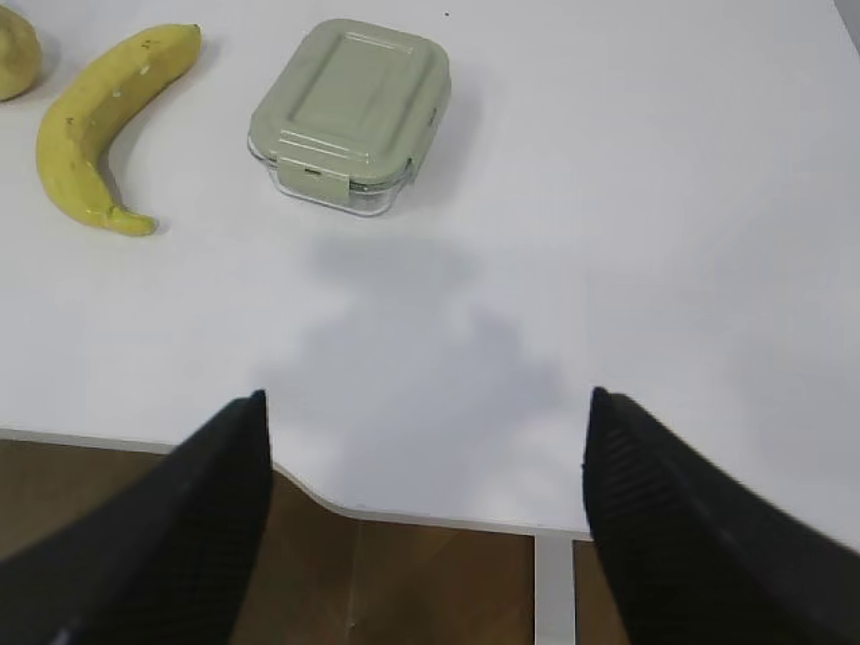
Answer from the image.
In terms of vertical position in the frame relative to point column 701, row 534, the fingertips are further up.
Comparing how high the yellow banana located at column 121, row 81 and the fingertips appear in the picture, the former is higher.
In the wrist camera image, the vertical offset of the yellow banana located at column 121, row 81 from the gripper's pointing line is 21 mm up.
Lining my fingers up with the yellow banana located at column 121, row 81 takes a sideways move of 197 mm to the left.
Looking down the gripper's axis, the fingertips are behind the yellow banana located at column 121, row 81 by 372 mm.
